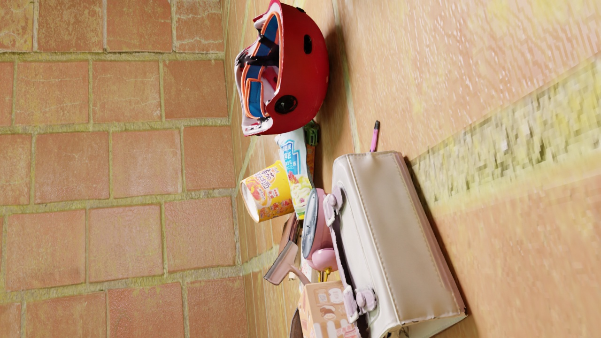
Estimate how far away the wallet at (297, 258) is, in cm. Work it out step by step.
Endpoints: (302, 228), (290, 281)
True size ~ 12.5 cm
Size in pixels = sqrt((302 - 290)**2 + (281 - 228)**2) = 54 px
Focal length ~ 430 px
Depth = focal length * true size / size in pixels = 430 * 12.5 / 54 = 99.5 cm
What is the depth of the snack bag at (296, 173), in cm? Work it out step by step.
Endpoints: (280, 134), (303, 218)
True size ~ 17.8 cm
Size in pixels = sqrt((303 - 280)**2 + (218 - 134)**2) = 87 px
Depth = focal length * true size / size in pixels = 430 * 17.8 / 87 = 88.0 cm
